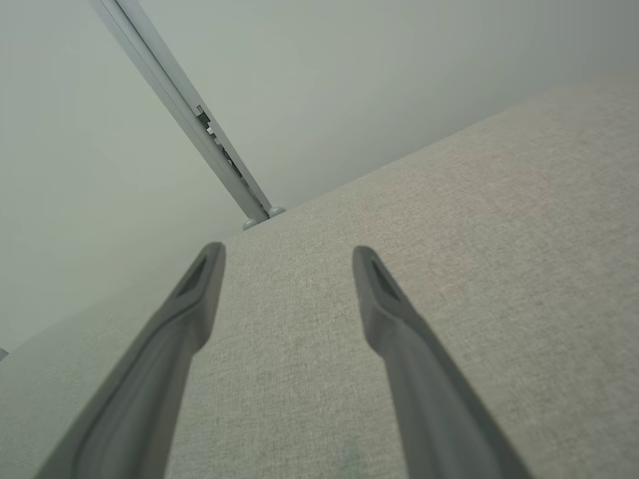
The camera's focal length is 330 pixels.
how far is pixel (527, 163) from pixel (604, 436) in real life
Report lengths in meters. 0.210 meters
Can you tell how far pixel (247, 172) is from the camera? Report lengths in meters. 0.675 meters
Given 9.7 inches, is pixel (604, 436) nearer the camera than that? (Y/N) Y
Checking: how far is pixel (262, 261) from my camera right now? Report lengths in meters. 0.340 meters
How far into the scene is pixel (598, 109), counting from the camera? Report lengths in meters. 0.297 meters
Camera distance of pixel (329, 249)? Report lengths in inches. 12.0 inches
